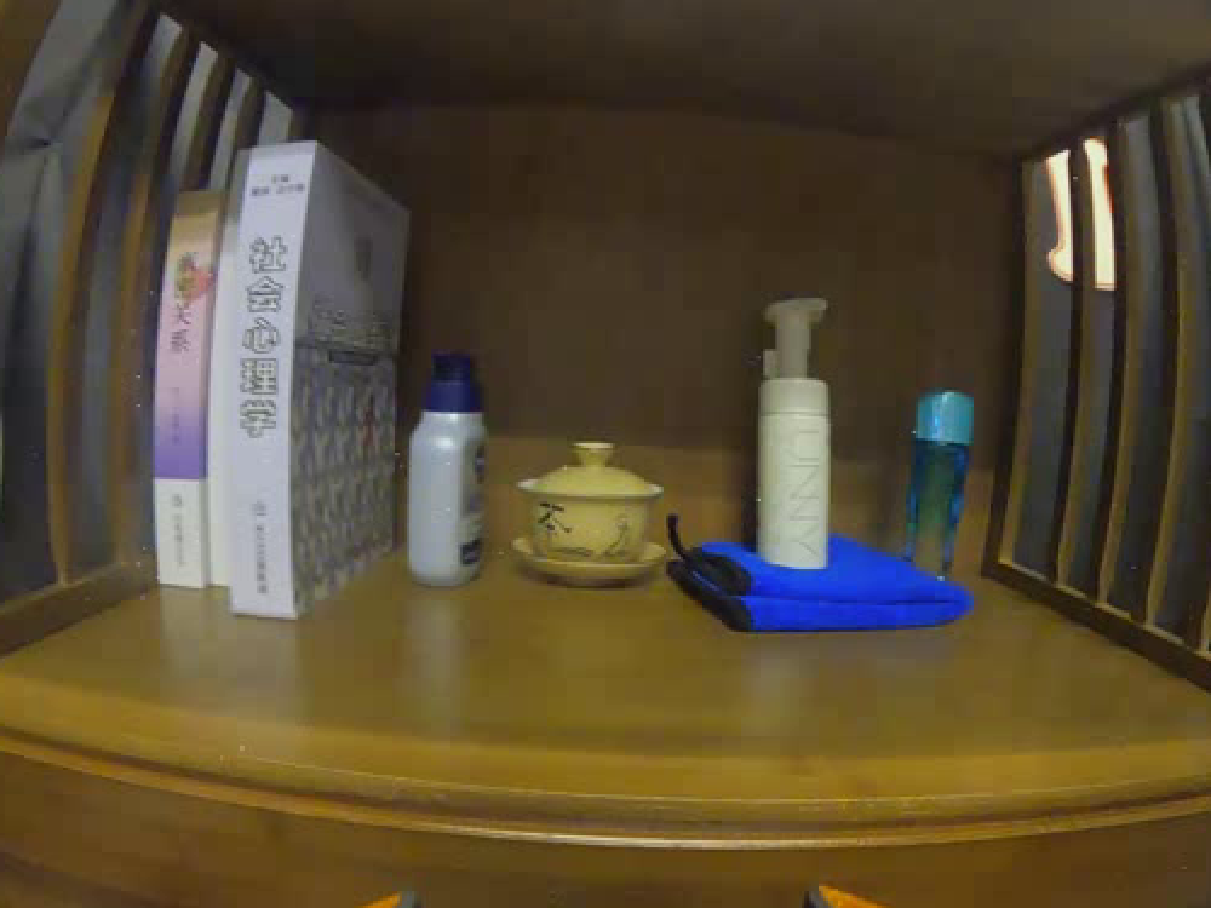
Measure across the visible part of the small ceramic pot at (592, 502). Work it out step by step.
Actual size: about 6.8 cm
Edges: (529, 501), (655, 501)
Size in pixels = 655 - 529 = 126 px
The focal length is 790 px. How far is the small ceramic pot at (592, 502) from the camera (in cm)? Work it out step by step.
Distance = focal length * actual size / size in pixels = 790 * 6.8 / 126 = 42.6 cm
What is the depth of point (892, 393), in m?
0.53
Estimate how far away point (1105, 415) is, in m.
0.41
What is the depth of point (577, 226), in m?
0.49
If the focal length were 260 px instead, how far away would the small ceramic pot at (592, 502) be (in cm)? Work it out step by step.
Distance = focal length * actual size / size in pixels = 260 * 6.8 / 126 = 14.0 cm
